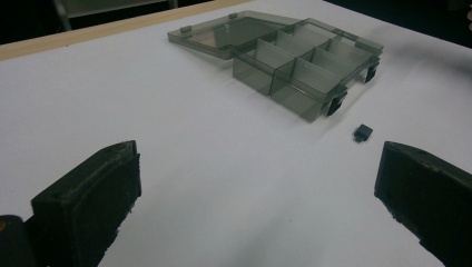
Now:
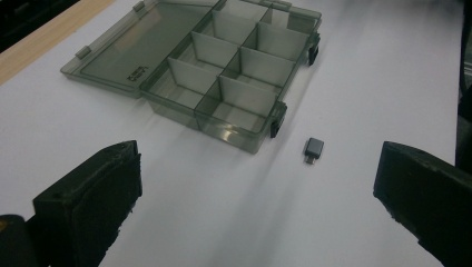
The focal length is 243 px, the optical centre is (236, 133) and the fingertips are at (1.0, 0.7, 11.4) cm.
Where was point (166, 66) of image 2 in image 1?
[254, 44]
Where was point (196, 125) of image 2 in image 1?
[268, 90]
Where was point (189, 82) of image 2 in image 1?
[267, 62]
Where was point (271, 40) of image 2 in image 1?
[339, 52]
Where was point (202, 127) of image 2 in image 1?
[272, 92]
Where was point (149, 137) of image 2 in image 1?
[222, 92]
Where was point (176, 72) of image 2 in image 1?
[259, 52]
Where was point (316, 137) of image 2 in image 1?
[367, 125]
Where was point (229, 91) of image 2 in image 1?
[299, 74]
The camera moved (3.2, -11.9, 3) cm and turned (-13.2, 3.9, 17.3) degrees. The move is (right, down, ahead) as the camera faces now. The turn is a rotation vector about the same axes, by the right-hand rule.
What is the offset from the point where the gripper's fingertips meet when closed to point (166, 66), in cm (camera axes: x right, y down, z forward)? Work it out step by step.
In image 1: (254, 44)
Lens distortion: small
Without the rotation = (254, 44) rotated by (13.2, -3.9, -17.3) degrees = (199, -25)
Parallax in y = -25 − 66 = -91 px
Pixels from centre = -25 − 133 = -158 px
Depth = (focal length × move down − pixels from centre × move ahead) ÷ parallax = (243 × (-11.9) − (-158) × 3) ÷ (-91) = (-2891.7 − (-474)) ÷ (-91) = -2417.7 ÷ (-91) = 26.6 cm
Right of the camera = (x − centre x) × depth ÷ focal length = (166 − 236) × 26.6 ÷ 243 = -7.7 cm
Down from the camera = (y − centre y) × depth ÷ focal length = (66 − 133) × 26.6 ÷ 243 = -7.3 cm
Offset = (right, down, depth) − fingertips = (-7.7, -7.3, 26.6) − (1.0, 0.7, 11.4) = (-8.7, -8.0, 15.2) cm
Between the fingers? no
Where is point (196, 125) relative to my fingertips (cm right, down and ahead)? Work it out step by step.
In image 1: (268, 90)
Lens distortion: small
Without the rotation = (268, 90) rotated by (13.2, -3.9, -17.3) degrees = (229, 24)
Parallax in y = 24 − 125 = -101 px
Pixels from centre = 24 − 133 = -109 px
Depth = (focal length × move down − pixels from centre × move ahead) ÷ parallax = (243 × (-11.9) − (-109) × 3) ÷ (-101) = (-2891.7 − (-327)) ÷ (-101) = -2564.7 ÷ (-101) = 25.4 cm
Right of the camera = (x − centre x) × depth ÷ focal length = (196 − 236) × 25.4 ÷ 243 = -4.2 cm
Down from the camera = (y − centre y) × depth ÷ focal length = (125 − 133) × 25.4 ÷ 243 = -0.8 cm
Offset = (right, down, depth) − fingertips = (-4.2, -0.8, 25.4) − (1.0, 0.7, 11.4) = (-5.2, -1.5, 14.0) cm
Between the fingers? no
